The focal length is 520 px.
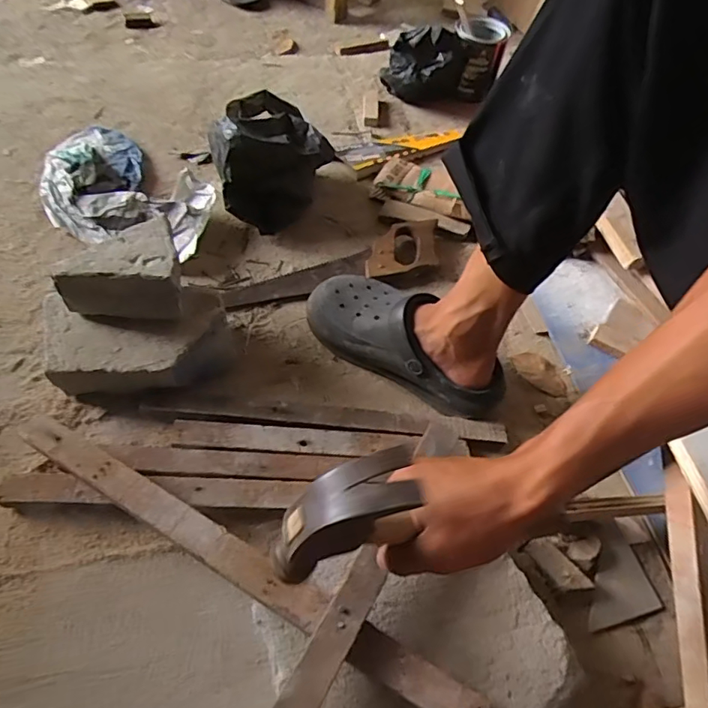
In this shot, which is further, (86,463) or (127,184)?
(127,184)

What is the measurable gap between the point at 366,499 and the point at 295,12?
56.58 inches

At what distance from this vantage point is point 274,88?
3.478 ft

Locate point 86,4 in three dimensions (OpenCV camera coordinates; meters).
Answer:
(-0.623, -0.815, 1.215)

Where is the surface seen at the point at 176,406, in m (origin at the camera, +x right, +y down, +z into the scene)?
(-0.208, 0.061, 0.613)

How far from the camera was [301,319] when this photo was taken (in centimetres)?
72.2

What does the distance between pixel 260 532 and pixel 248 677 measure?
0.131 m

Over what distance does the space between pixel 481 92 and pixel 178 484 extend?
94.3 cm

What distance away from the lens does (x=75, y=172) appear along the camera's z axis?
786 millimetres

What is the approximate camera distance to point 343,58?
1168mm

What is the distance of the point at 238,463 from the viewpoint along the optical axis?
575mm

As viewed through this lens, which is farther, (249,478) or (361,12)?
(361,12)

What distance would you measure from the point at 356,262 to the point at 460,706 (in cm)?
55.8

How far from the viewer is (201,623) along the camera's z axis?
1.657ft

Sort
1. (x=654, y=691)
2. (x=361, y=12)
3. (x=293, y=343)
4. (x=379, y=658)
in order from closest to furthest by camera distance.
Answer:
(x=379, y=658), (x=654, y=691), (x=293, y=343), (x=361, y=12)

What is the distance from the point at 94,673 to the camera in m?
0.476

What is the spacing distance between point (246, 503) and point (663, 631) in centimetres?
44.4

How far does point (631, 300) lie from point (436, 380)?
353mm

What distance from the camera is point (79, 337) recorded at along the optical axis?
59.7 centimetres

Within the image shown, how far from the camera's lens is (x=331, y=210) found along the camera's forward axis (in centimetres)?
84.8

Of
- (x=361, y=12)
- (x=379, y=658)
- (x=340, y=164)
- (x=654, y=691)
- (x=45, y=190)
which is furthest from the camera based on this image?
(x=361, y=12)

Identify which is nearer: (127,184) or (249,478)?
(249,478)

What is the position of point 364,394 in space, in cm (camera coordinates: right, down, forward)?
(1.4, 5.1, 66.7)
